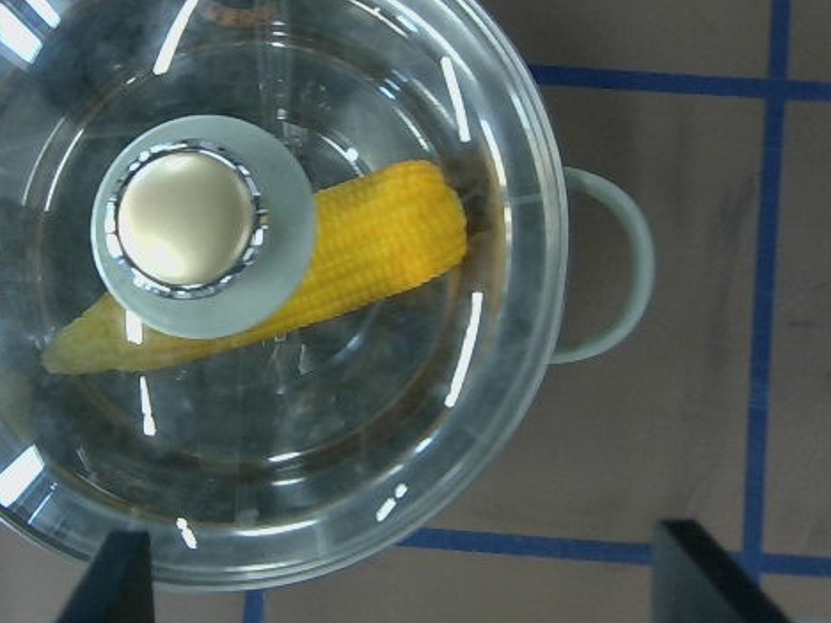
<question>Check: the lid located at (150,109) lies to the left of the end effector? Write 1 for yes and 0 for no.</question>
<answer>1</answer>
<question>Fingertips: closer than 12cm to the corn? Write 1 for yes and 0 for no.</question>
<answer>0</answer>
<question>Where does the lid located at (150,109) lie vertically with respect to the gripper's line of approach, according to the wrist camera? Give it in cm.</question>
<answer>10 up</answer>
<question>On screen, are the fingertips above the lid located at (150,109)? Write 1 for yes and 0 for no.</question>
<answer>0</answer>
